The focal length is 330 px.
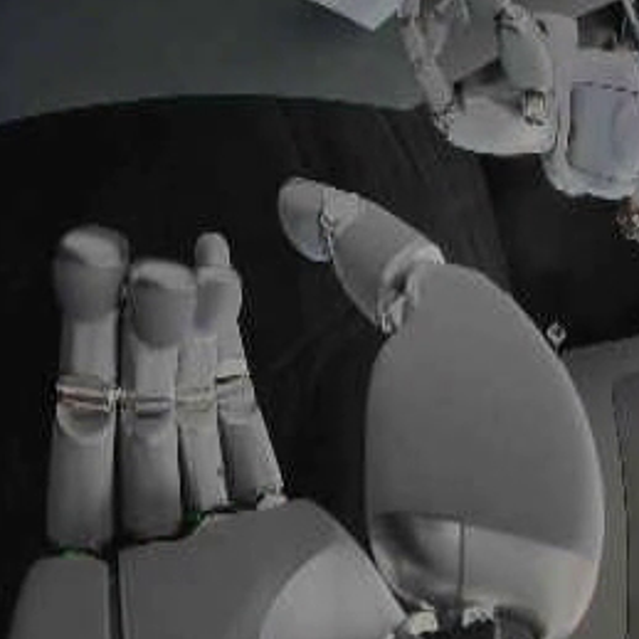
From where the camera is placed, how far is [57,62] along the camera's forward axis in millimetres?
156

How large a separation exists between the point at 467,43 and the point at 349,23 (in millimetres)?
313

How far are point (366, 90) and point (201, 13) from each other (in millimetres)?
399

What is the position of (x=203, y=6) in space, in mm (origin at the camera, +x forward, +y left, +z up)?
(193, 82, 187)

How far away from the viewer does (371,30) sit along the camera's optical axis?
338mm

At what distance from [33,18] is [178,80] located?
15.9 cm

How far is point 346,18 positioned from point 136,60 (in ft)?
0.703

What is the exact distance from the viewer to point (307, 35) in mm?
298

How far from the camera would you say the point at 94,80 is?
19.6 cm

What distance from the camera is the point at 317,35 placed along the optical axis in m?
0.306

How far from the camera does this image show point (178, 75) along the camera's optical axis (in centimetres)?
25.6

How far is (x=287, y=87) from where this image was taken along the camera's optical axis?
1.299 ft

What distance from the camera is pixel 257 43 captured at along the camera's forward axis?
10.77 inches

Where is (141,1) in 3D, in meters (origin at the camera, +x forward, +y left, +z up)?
(0.158, 0.112, 0.168)

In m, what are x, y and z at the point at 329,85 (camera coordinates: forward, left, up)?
(0.448, -0.019, 0.279)

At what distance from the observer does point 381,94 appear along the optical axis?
0.592m
